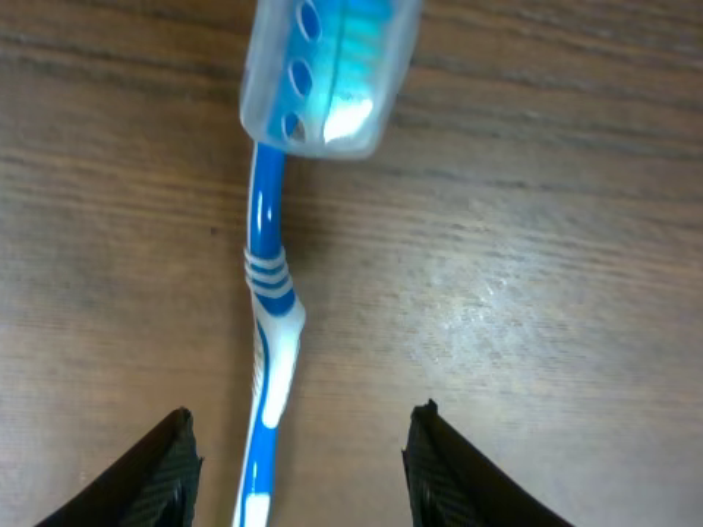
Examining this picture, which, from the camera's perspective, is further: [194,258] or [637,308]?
[637,308]

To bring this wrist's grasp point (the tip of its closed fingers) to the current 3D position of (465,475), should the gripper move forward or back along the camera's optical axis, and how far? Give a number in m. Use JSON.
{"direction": "back", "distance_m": 0.027}

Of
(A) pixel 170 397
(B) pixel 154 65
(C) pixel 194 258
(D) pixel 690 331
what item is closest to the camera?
(B) pixel 154 65

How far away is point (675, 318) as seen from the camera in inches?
5.60

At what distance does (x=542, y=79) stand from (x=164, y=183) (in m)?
0.076

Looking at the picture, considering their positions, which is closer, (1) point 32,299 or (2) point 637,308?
(1) point 32,299

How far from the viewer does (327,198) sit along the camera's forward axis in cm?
9.9

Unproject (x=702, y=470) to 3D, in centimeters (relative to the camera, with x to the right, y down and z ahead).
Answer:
(13.5, 8.0, 19.7)

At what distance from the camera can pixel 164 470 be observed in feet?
0.234

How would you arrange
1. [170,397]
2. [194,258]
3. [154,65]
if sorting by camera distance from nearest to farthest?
[154,65]
[194,258]
[170,397]

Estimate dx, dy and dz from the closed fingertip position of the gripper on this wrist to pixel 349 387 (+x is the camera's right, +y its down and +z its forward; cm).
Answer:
(0.9, 0.0, 3.7)

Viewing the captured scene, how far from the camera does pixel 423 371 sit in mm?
134

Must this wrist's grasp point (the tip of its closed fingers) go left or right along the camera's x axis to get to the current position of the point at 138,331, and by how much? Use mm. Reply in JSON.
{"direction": "left", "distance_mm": 40}

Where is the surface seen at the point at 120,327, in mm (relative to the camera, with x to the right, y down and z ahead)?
(-54, 15, 106)

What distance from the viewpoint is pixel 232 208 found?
9.6 cm

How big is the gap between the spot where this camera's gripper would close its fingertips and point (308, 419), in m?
0.043

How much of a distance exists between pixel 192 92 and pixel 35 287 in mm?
55

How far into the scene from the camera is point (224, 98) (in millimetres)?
84

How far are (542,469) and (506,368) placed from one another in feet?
0.198

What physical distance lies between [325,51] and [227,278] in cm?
5.5

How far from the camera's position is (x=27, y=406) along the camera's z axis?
113 mm

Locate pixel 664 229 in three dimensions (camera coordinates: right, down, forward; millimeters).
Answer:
(75, -8, 122)

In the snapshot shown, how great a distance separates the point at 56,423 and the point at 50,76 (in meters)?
0.090

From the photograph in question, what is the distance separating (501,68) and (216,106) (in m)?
0.053

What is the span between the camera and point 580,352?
0.143 meters

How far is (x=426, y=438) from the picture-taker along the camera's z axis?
8.2cm

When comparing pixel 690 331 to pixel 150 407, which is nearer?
pixel 150 407
